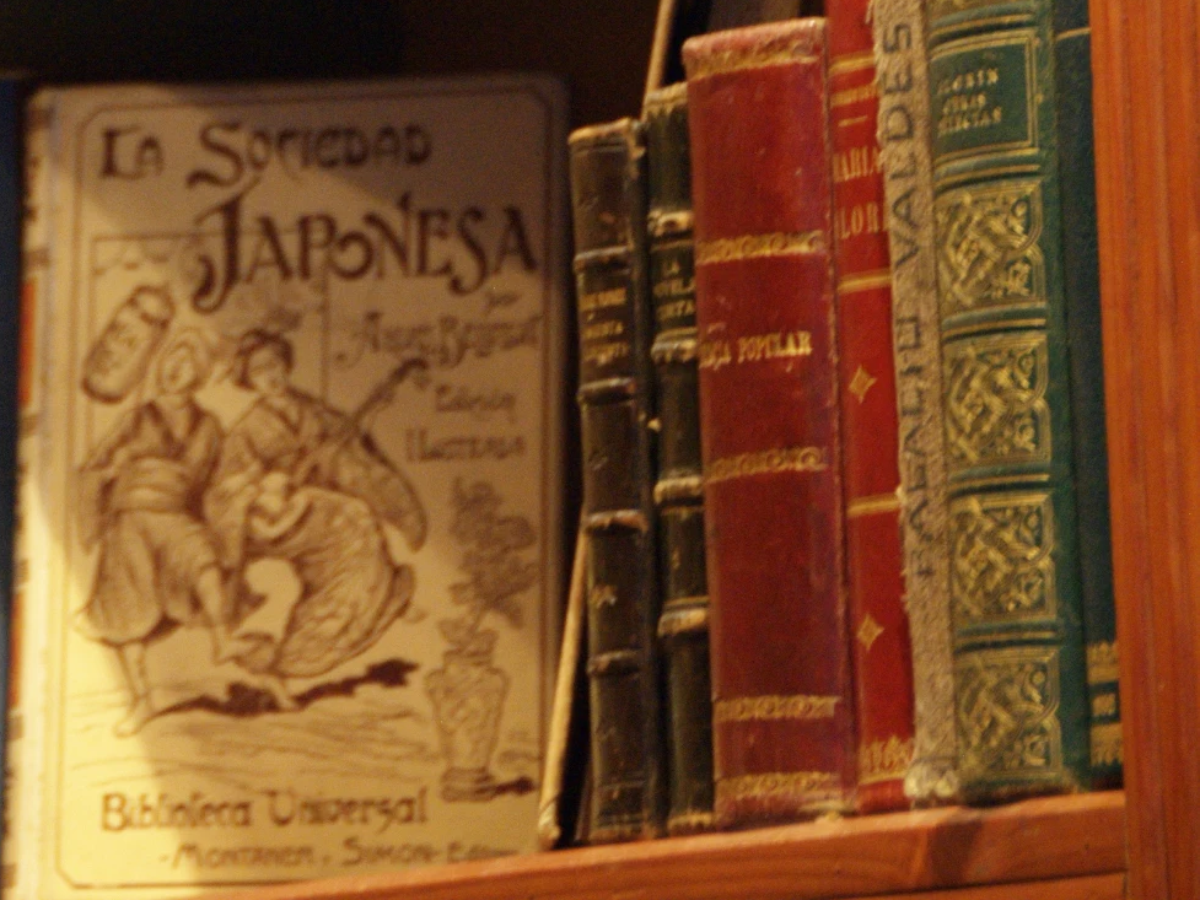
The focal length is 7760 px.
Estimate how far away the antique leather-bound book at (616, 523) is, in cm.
220.5
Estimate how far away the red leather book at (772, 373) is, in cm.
212.9
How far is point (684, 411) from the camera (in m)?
2.175
